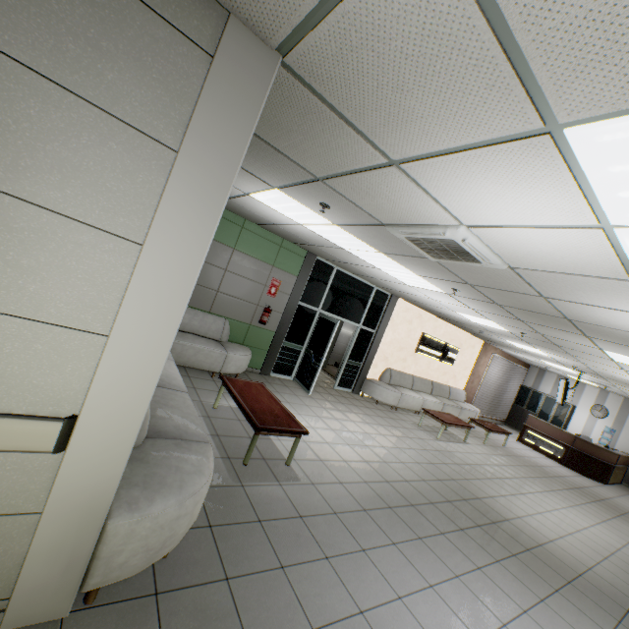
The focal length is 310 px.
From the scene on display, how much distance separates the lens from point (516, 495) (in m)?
6.51

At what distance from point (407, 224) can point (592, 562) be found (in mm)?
6074

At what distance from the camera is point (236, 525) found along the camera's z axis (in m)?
2.88

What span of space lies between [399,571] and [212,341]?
4.93 metres

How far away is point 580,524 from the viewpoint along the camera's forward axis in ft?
20.8

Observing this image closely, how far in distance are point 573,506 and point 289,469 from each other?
7.46 meters

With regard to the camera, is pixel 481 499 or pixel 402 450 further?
pixel 402 450

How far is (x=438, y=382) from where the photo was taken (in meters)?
11.9

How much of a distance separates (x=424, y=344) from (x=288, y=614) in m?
9.65

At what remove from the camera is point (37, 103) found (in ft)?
4.12

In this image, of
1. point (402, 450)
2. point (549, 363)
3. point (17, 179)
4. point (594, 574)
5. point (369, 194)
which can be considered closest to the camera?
point (17, 179)

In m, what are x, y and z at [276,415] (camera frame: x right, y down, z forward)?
(-0.52, 1.39, 4.33)

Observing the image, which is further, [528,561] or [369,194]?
[528,561]

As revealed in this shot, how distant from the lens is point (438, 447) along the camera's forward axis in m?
7.69

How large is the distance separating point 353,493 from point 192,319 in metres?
4.42

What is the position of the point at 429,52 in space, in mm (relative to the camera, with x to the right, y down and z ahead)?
(475, -1078, 1295)

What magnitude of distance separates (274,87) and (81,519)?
8.84ft

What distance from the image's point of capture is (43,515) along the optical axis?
5.22 feet

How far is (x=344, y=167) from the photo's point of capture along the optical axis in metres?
2.60

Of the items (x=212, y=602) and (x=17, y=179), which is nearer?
(x=17, y=179)

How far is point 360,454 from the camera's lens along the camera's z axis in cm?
548

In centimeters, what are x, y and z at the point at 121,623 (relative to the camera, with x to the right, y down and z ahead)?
(-113, 181, 184)

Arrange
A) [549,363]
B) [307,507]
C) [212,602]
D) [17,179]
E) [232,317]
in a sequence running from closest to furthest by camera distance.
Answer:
[17,179] → [212,602] → [307,507] → [232,317] → [549,363]
